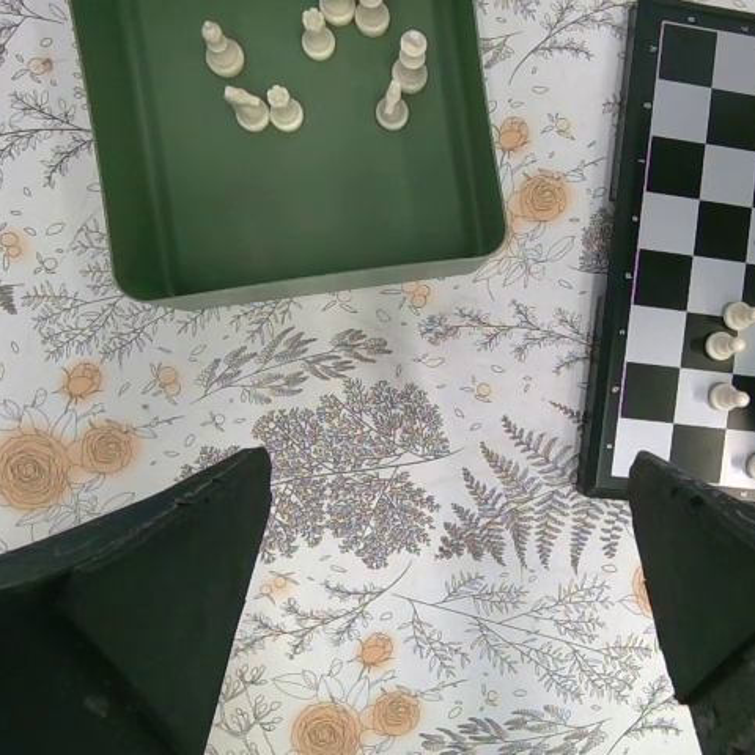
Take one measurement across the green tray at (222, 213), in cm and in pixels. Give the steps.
Actual size ≈ 18.9 cm
Edges: (97, 159), (486, 108)
Size in pixels = √((486 - 97)² + (159 - 108)²) = 392 px
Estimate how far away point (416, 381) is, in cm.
34.8
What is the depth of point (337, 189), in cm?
33.9
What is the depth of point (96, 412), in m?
0.333
